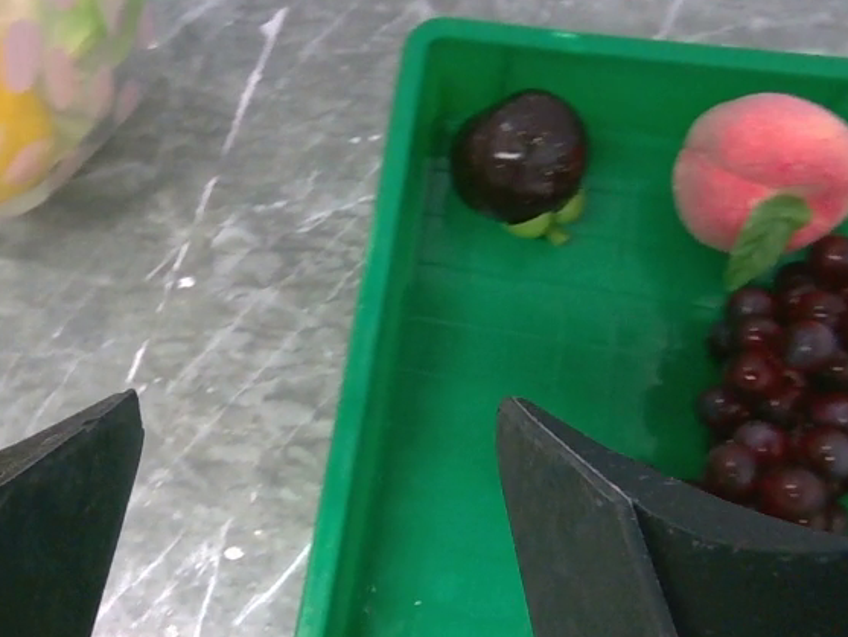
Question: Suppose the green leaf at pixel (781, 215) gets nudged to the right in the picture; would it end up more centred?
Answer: No.

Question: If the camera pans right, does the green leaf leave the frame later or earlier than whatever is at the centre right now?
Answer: Later.

